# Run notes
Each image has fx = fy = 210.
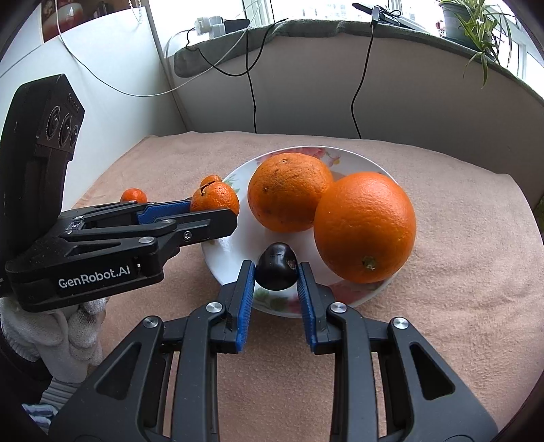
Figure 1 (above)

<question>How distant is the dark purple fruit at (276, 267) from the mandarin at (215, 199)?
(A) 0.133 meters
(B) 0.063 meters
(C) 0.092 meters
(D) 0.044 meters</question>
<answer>(B)</answer>
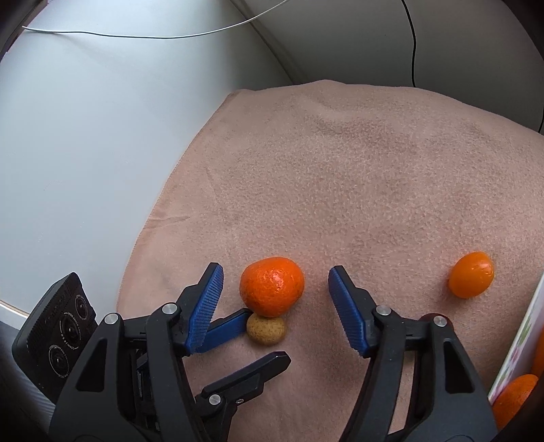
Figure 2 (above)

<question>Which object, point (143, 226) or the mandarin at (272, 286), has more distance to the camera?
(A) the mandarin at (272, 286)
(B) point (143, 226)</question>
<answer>(B)</answer>
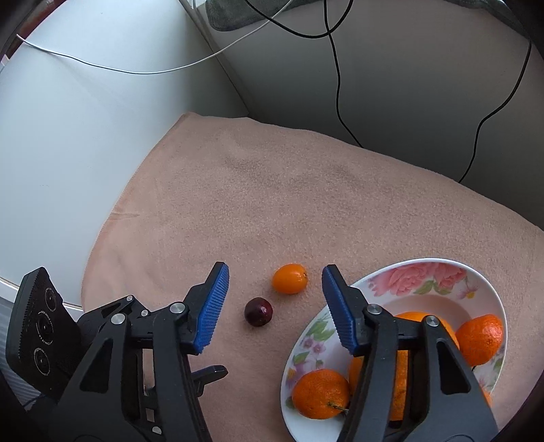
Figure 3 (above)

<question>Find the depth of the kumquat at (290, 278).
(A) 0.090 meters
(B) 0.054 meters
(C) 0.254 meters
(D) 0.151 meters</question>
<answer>(D)</answer>
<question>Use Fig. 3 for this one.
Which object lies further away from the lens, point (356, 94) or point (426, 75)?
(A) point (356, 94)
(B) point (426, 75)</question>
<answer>(A)</answer>
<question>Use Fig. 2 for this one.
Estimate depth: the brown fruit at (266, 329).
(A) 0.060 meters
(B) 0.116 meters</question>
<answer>(B)</answer>
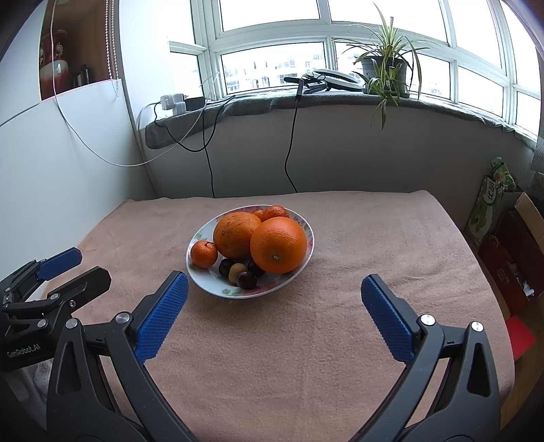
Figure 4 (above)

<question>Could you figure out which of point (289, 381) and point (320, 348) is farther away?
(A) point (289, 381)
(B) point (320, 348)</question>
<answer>(B)</answer>
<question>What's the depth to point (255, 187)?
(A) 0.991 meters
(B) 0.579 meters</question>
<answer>(B)</answer>
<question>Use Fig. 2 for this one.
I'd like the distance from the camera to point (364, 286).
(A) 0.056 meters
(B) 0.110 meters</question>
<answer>(B)</answer>
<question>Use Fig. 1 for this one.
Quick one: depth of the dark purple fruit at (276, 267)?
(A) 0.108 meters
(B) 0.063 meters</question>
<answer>(A)</answer>
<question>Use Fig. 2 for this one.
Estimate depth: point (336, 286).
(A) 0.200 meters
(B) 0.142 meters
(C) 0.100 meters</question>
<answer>(C)</answer>
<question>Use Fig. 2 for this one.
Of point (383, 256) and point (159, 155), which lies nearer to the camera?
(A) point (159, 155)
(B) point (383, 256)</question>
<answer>(B)</answer>
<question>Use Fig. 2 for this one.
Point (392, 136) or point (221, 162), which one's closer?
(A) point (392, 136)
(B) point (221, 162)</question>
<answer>(A)</answer>
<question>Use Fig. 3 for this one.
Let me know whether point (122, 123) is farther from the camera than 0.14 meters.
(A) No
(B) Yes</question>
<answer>(B)</answer>
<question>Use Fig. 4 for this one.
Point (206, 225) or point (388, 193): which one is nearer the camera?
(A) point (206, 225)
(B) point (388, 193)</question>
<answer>(A)</answer>
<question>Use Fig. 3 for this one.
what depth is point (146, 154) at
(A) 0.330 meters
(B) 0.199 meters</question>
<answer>(A)</answer>
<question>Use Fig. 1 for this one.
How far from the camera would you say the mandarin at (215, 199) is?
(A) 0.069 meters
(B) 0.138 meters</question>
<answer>(B)</answer>
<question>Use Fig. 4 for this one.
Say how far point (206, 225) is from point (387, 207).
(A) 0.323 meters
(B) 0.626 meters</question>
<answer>(A)</answer>
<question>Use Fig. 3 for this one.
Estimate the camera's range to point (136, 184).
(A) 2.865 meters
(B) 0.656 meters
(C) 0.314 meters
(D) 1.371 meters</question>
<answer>(C)</answer>
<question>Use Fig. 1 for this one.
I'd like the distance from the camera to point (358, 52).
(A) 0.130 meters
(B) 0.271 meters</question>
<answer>(B)</answer>
